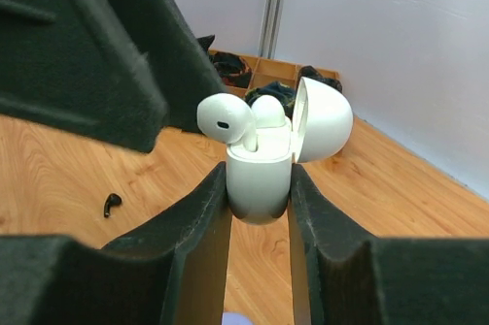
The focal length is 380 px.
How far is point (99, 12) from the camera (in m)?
0.082
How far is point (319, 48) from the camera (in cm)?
85.1
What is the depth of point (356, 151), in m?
0.643
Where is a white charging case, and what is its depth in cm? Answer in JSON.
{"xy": [317, 134], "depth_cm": 10.9}
